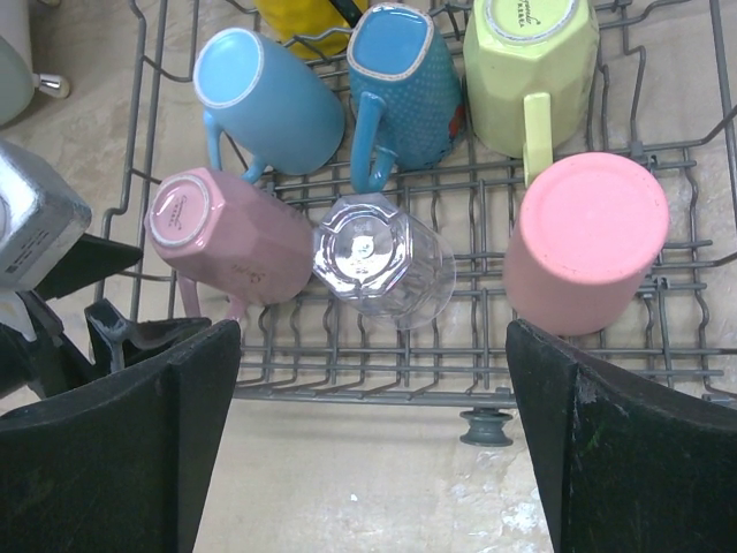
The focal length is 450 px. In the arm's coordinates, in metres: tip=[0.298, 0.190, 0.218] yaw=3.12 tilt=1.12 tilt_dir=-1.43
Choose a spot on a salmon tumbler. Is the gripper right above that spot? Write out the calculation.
Salmon tumbler: pixel (587, 236)
Spot straight below the gripper: (460, 353)
Offset right in the picture: about 0.076 m
Offset up in the picture: about 0.043 m
Picture right, in the arm's axes = (cos(yaw), sin(yaw)) = (cos(3.12), sin(3.12)) = (-1.000, 0.022)
Picture up, in the arm's axes = (-sin(yaw), cos(yaw)) = (-0.022, -1.000)
Move = offset right * picture right + offset up * picture up = 0.076 * (-1.000, 0.022) + 0.043 * (-0.022, -1.000) = (-0.077, -0.041) m
Target = tip + move = (0.298, 0.190) + (-0.077, -0.041) = (0.221, 0.149) m
Length of the move = sqrt((-0.077)^2 + (-0.041)^2) = 0.087 m
Lined up (within 0.02 m)? 0.087 >= 0.02, so no
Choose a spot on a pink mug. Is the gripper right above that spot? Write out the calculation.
Pink mug: pixel (213, 236)
Spot straight below the gripper: (460, 353)
Offset right in the picture: about -0.128 m
Offset up in the picture: about 0.066 m
Picture right, in the arm's axes = (cos(yaw), sin(yaw)) = (cos(3.12), sin(3.12)) = (-1.000, 0.022)
Picture up, in the arm's axes = (-sin(yaw), cos(yaw)) = (-0.022, -1.000)
Move = offset right * picture right + offset up * picture up = -0.128 * (-1.000, 0.022) + 0.066 * (-0.022, -1.000) = (0.127, -0.069) m
Target = tip + move = (0.298, 0.190) + (0.127, -0.069) = (0.425, 0.121) m
Length of the move = sqrt(0.127^2 + (-0.069)^2) = 0.145 m
Lined up (within 0.02 m)? 0.145 >= 0.02, so no
